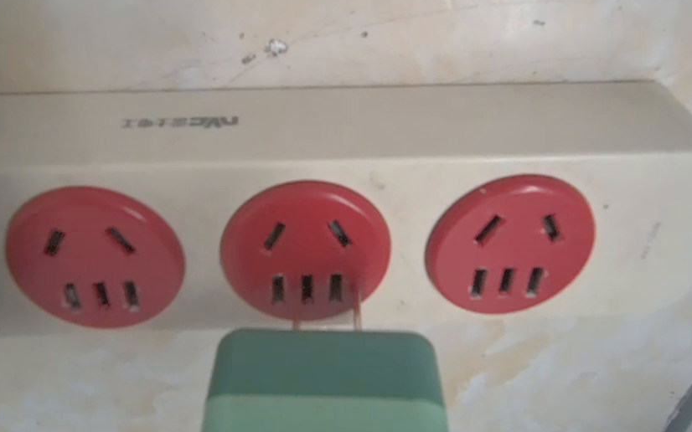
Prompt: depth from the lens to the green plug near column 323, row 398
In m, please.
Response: 0.091m

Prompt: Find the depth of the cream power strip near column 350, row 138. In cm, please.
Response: 11.3cm

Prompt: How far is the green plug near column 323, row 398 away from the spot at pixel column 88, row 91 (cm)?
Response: 8.2cm

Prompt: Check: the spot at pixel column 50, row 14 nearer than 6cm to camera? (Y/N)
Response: N

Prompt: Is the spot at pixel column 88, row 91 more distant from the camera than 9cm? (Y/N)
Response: Y

